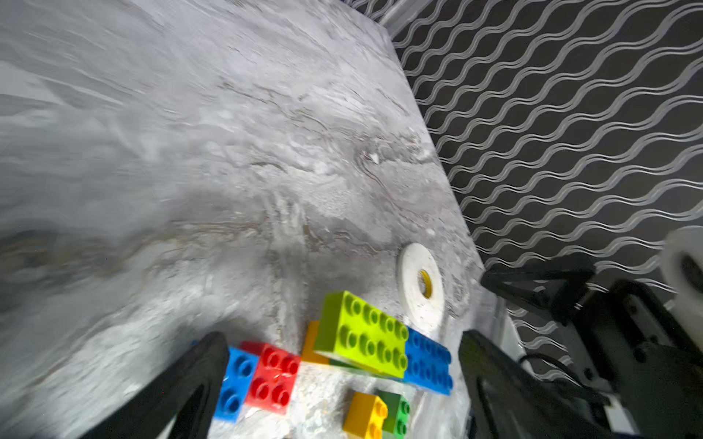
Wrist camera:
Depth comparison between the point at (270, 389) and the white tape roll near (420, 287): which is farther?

The white tape roll near (420, 287)

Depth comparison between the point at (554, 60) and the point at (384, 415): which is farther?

The point at (554, 60)

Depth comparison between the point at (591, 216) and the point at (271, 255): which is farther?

The point at (591, 216)

